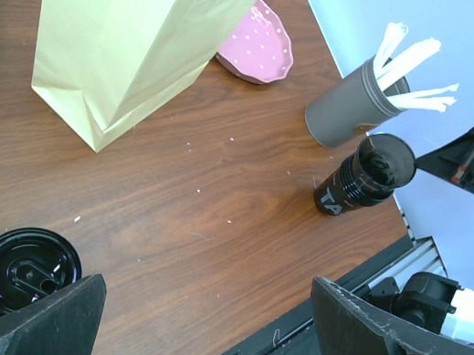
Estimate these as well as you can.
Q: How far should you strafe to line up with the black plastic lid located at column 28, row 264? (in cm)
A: left: 18.2 cm
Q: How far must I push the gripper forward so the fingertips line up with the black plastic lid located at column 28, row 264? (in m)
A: around 0.118 m
